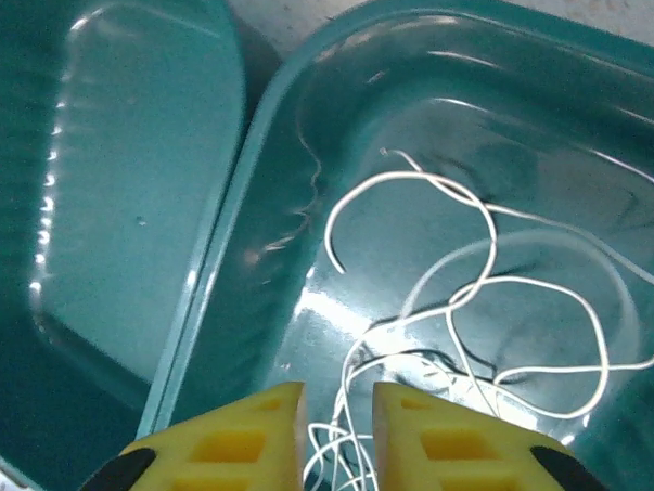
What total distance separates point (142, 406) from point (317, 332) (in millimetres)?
121

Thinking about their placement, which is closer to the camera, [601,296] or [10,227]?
[601,296]

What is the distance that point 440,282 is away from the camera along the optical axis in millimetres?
179

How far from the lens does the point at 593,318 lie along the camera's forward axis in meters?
0.159

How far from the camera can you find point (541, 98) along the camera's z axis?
136 mm

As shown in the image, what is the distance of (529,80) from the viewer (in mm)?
126

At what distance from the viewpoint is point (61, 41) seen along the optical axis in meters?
0.221

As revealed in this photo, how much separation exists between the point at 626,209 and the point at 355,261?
4.14 inches

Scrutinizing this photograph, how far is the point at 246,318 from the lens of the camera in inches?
7.27

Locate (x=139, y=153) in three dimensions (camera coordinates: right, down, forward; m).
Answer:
(-0.099, -0.049, 0.225)

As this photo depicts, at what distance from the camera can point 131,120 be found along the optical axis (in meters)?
0.223

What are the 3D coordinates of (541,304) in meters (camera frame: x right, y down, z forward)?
(0.085, 0.023, 0.165)

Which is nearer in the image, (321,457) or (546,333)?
(546,333)

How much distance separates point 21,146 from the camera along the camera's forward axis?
9.11 inches

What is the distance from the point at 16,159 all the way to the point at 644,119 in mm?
284

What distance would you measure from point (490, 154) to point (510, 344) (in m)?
0.077

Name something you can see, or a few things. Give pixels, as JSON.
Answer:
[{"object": "white cable", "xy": [461, 296]}]

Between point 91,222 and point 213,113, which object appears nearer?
point 213,113
